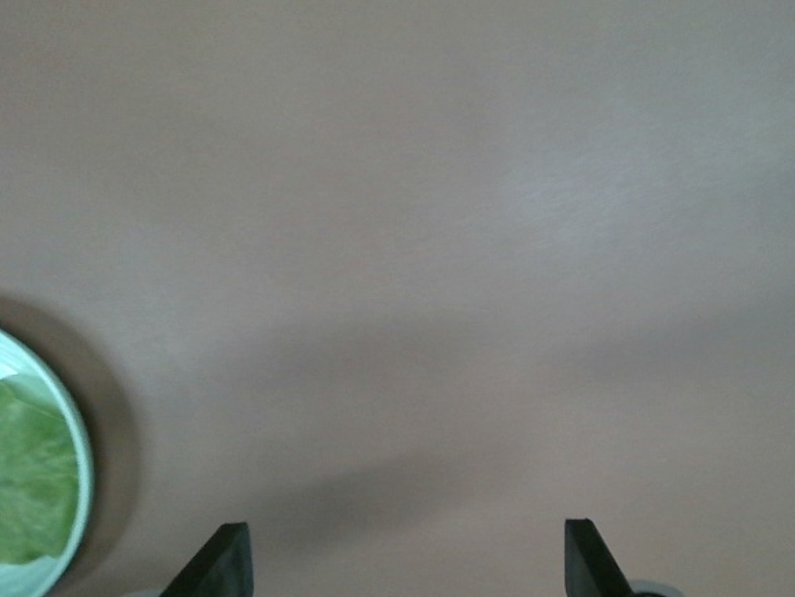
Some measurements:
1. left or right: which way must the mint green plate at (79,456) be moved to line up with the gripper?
Right.
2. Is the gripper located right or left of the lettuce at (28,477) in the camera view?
Right.
